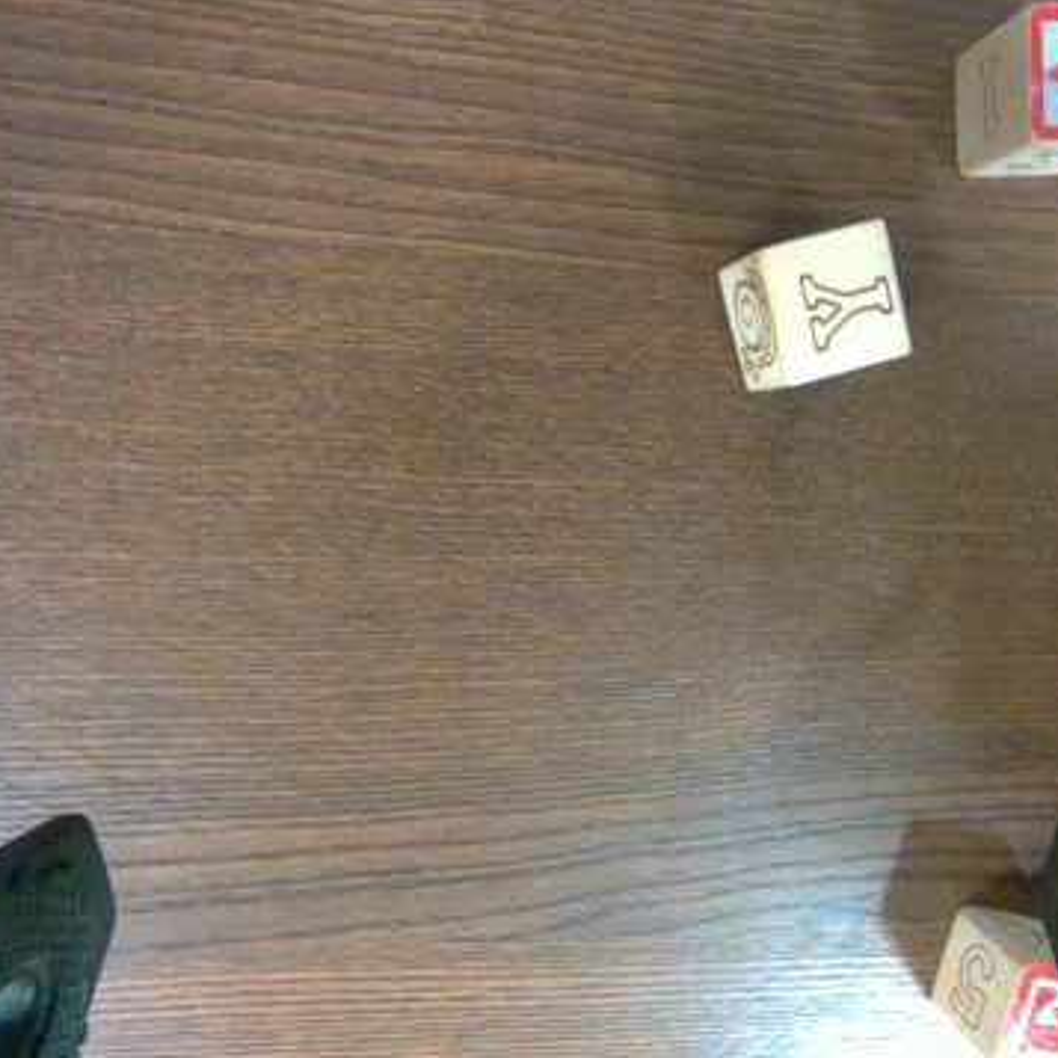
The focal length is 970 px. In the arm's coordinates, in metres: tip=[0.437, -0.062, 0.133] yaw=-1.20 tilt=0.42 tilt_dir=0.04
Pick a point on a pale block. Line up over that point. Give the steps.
Pale block: pixel (813, 297)
Where the gripper would land: (496, 631)
Offset right in the picture ≈ 0.065 m
Offset up in the picture ≈ 0.077 m
Picture right, in the arm's axes = (cos(yaw), sin(yaw)) = (cos(-1.20), sin(-1.20)) = (0.362, -0.932)
Picture up, in the arm's axes = (-sin(yaw), cos(yaw)) = (0.932, 0.362)
Move = offset right * picture right + offset up * picture up = 0.065 * (0.362, -0.932) + 0.077 * (0.932, 0.362) = (0.095, -0.033) m
Goal = tip + move = (0.437, -0.062) + (0.095, -0.033) = (0.532, -0.095) m
Distance to move = sqrt(0.095^2 + (-0.033)^2) = 0.101 m
Lined up already (within 0.02 m)? 0.101 >= 0.02, so no
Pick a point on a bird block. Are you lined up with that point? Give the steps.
Bird block: pixel (1050, 75)
Where the gripper would land: (496, 631)
Offset right in the picture ≈ 0.119 m
Offset up in the picture ≈ 0.127 m
Picture right, in the arm's axes = (cos(yaw), sin(yaw)) = (cos(-1.20), sin(-1.20)) = (0.362, -0.932)
Picture up, in the arm's axes = (-sin(yaw), cos(yaw)) = (0.932, 0.362)
Move = offset right * picture right + offset up * picture up = 0.119 * (0.362, -0.932) + 0.127 * (0.932, 0.362) = (0.161, -0.065) m
Goal = tip + move = (0.437, -0.062) + (0.161, -0.065) = (0.598, -0.127) m
Distance to move = sqrt(0.161^2 + (-0.065)^2) = 0.174 m
Lined up (within 0.02 m)? 0.174 >= 0.02, so no
